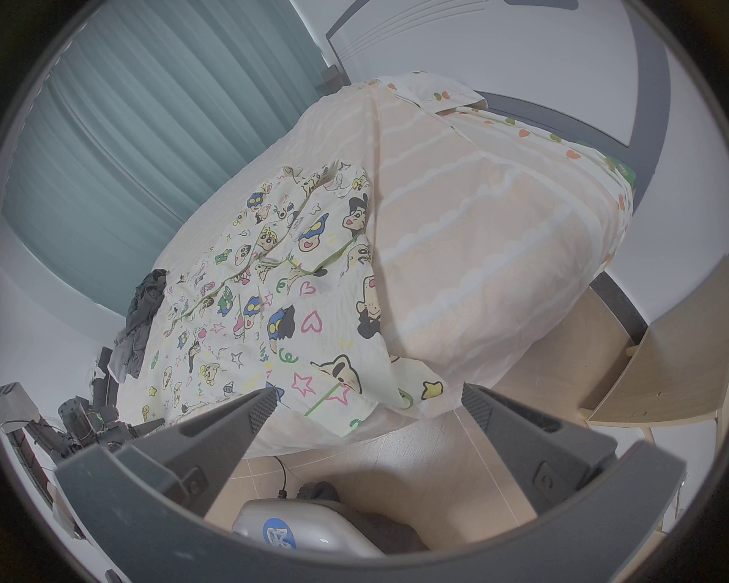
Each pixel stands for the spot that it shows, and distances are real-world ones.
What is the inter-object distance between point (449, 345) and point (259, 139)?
1814mm

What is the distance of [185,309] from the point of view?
35.7 centimetres

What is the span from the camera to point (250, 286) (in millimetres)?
279

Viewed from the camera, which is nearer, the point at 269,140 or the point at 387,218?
the point at 387,218

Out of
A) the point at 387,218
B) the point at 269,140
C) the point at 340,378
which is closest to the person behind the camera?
the point at 340,378

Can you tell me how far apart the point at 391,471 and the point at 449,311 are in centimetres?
54.3

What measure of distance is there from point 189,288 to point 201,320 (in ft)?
0.632

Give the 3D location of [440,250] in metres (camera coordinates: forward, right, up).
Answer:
(0.191, 0.078, 0.042)

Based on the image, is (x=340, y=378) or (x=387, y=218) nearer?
(x=340, y=378)

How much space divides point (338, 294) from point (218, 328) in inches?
8.90

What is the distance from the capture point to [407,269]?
197 mm

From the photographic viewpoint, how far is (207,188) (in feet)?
4.023

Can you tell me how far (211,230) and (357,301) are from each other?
2.329 ft

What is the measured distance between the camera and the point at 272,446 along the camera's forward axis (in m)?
0.205

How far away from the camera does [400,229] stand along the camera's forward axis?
22.3cm

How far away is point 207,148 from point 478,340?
190.8 cm

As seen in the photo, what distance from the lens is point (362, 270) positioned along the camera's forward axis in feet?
0.612

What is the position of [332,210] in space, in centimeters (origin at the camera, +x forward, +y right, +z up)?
(23.2, -3.9, 10.1)

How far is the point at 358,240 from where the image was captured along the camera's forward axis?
0.746ft

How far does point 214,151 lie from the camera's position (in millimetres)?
1064

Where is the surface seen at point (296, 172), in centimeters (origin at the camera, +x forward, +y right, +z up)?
(42.5, -16.5, 29.3)

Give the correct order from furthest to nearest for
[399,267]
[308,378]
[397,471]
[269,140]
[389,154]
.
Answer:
1. [269,140]
2. [397,471]
3. [389,154]
4. [399,267]
5. [308,378]
